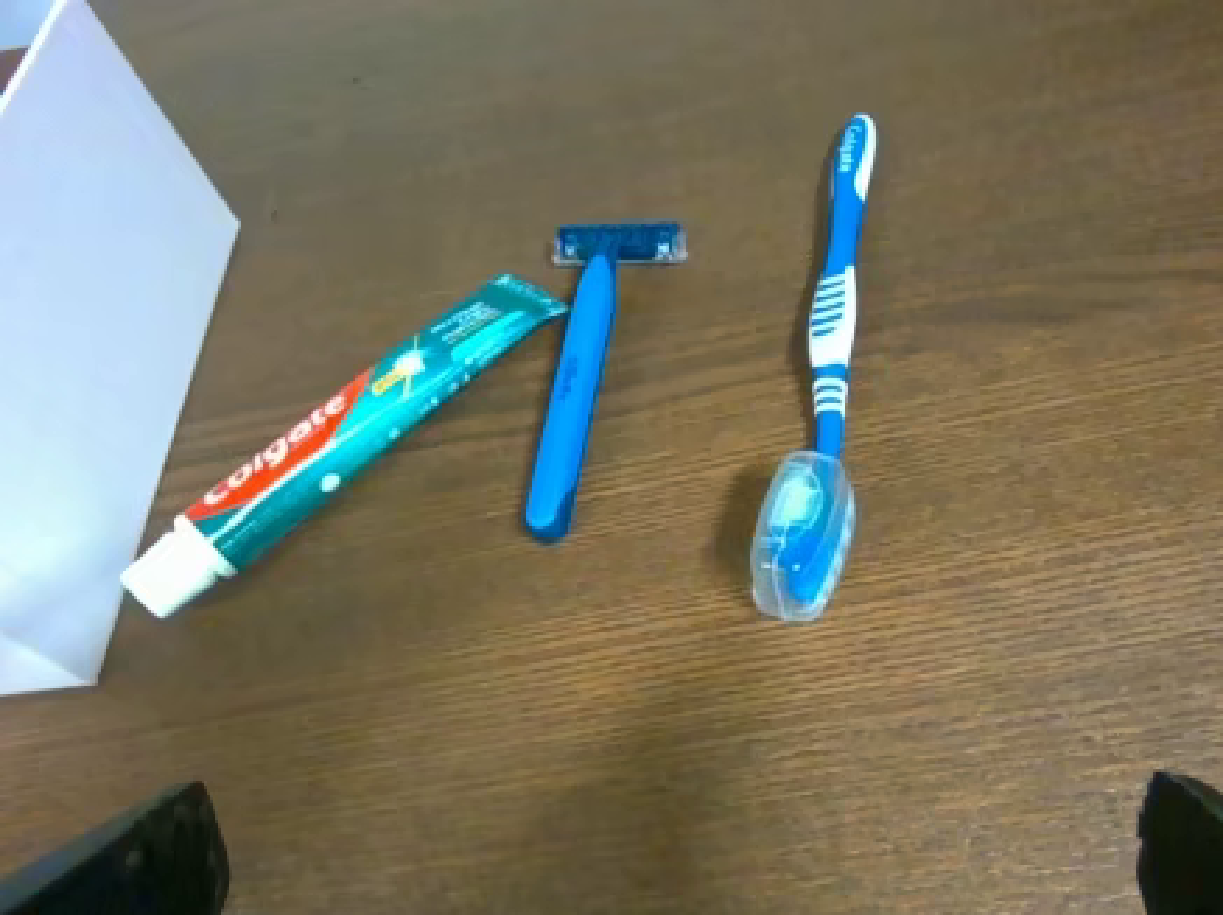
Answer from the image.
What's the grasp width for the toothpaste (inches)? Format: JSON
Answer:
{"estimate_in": 0.8}
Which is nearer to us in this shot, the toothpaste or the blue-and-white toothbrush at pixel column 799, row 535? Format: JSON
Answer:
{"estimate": "blue-and-white toothbrush"}
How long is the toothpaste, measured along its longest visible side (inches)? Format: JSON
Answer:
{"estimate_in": 5.6}
